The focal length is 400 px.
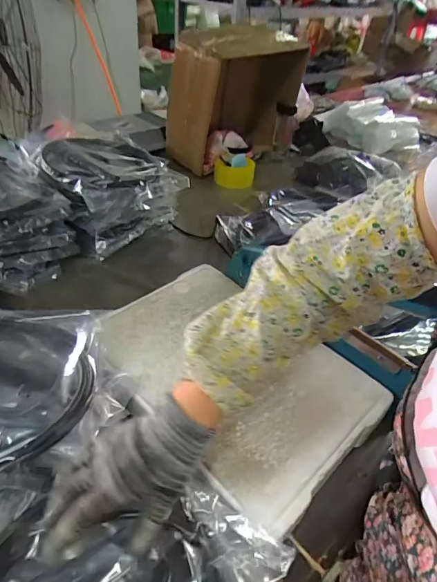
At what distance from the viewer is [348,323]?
415 millimetres

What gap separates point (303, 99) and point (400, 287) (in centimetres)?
127.0

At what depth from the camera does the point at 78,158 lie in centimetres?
81.2

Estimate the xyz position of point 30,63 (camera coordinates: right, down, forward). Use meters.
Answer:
(-0.480, -0.583, 1.015)

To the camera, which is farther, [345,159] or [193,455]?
[345,159]

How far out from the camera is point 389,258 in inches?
12.59

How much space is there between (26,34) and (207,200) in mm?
574

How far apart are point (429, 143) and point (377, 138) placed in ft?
1.092

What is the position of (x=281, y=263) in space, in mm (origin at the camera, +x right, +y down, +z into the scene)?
(59, -26, 374)

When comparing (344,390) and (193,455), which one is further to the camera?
(344,390)

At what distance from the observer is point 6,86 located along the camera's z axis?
1100mm

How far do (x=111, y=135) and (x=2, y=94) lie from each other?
46.1 cm

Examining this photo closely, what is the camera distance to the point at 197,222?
1.049 meters

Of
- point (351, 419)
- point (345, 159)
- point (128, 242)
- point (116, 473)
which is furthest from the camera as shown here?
point (345, 159)

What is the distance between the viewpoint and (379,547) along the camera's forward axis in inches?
15.21

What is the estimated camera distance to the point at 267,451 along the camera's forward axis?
1.626ft

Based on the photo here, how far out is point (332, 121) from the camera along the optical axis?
1.512 m

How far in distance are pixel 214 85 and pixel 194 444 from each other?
3.442 ft

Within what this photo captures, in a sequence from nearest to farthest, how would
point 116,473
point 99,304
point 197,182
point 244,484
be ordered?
point 116,473, point 244,484, point 99,304, point 197,182

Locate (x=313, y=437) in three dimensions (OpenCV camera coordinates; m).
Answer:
(0.123, 0.189, 0.514)

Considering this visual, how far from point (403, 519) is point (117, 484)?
0.748 ft

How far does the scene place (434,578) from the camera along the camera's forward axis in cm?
24.8

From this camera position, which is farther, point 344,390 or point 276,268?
point 344,390
